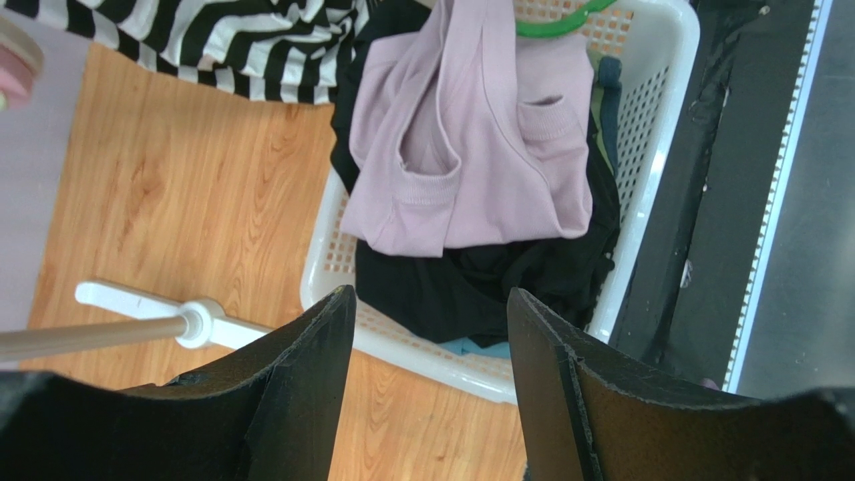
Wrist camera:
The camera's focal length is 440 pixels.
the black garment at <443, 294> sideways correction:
Right: 0.3 inches
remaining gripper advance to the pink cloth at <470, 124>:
7.1 inches
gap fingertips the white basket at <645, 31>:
13.4 inches
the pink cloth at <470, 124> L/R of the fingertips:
Right
